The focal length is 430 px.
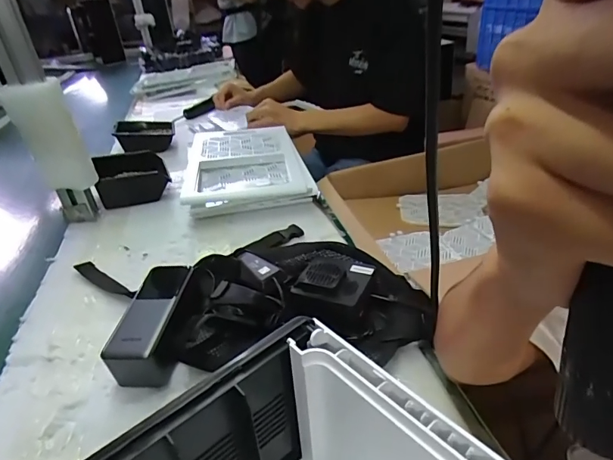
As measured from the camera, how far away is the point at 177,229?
702 mm

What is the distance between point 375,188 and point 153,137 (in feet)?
1.922

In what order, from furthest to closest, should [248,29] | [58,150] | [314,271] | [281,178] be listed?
[248,29]
[281,178]
[58,150]
[314,271]

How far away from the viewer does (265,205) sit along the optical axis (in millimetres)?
756

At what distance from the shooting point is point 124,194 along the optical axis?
784 millimetres

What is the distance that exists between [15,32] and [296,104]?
103.0 centimetres

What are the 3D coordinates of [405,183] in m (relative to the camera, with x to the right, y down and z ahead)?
(0.252, -0.119, 1.089)

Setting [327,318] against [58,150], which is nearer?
[327,318]

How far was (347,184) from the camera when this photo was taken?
3.423 feet

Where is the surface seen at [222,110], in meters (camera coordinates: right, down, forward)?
(-0.275, -0.390, 1.387)

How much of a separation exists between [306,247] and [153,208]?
355 millimetres

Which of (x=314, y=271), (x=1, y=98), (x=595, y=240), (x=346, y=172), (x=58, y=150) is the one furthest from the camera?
(x=346, y=172)

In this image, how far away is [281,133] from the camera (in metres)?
0.999

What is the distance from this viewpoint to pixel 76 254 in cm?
64.3

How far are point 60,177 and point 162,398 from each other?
1.451 feet

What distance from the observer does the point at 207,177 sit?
2.714 ft

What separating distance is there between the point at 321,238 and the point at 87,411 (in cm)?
37.5

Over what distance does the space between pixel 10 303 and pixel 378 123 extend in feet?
3.029

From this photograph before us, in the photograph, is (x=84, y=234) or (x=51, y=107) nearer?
(x=51, y=107)

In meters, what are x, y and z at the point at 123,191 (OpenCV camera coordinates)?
(-0.335, -0.070, 0.781)

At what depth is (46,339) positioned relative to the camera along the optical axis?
0.480m

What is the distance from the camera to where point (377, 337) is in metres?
0.427

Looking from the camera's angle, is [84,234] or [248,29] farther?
[248,29]
